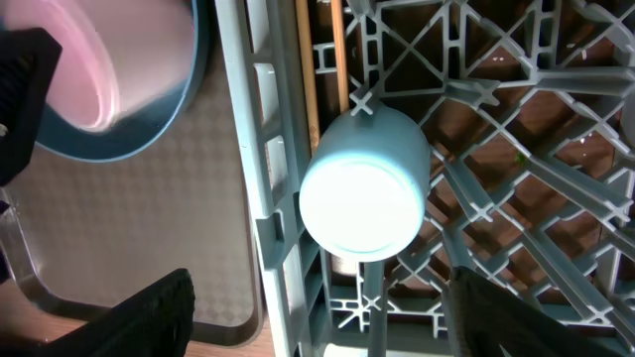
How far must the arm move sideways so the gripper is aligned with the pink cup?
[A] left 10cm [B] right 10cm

A

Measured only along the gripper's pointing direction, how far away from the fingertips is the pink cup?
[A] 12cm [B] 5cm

A

